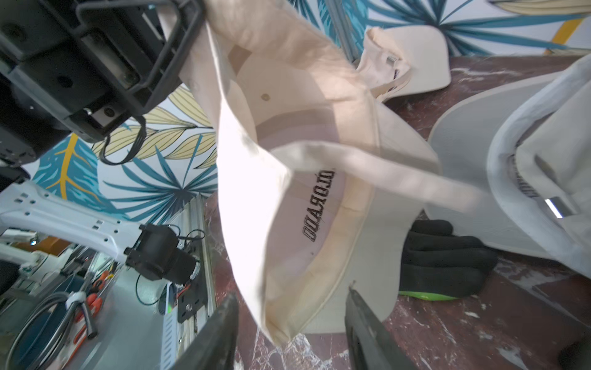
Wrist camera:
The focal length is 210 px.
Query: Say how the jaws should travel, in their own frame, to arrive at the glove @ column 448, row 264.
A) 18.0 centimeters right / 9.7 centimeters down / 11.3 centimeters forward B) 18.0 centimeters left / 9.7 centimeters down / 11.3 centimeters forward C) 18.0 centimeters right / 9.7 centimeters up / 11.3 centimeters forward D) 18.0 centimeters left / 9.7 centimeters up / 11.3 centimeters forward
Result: A) 18.0 centimeters right / 9.7 centimeters down / 11.3 centimeters forward
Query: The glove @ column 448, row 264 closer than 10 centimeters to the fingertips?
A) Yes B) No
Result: B) No
